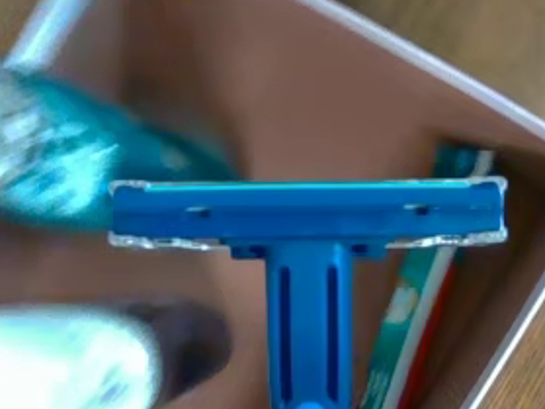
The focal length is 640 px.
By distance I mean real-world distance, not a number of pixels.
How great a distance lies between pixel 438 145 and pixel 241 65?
0.330 ft

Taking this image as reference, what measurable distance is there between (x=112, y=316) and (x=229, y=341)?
0.100 metres

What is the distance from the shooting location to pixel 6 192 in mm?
173

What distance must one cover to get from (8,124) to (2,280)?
18.4cm

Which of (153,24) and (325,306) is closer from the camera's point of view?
(325,306)

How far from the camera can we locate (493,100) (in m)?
0.196

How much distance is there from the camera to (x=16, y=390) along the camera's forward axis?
0.578 ft

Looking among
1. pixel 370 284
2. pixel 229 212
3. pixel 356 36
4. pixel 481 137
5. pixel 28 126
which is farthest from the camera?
pixel 370 284

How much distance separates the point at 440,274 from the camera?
0.882 feet

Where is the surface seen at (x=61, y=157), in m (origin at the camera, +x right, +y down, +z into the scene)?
(-0.056, -0.012, 0.173)

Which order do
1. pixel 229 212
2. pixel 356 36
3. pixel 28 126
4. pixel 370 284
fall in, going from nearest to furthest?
pixel 229 212
pixel 28 126
pixel 356 36
pixel 370 284

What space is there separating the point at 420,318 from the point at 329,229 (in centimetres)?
20.1

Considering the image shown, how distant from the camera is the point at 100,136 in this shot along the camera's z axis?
0.177m

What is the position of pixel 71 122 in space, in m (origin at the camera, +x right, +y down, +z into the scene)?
(-0.053, -0.022, 0.175)

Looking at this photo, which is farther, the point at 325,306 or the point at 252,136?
the point at 252,136

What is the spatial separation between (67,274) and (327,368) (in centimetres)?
26.0

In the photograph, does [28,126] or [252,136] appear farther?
[252,136]

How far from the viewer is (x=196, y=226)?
0.079 metres

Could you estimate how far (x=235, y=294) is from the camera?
29.9 cm

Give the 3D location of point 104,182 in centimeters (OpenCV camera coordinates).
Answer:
(-4.6, -0.6, 17.8)

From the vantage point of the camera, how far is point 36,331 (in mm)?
189

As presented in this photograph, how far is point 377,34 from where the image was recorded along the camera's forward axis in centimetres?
21.1

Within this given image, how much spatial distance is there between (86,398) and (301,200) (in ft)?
0.480
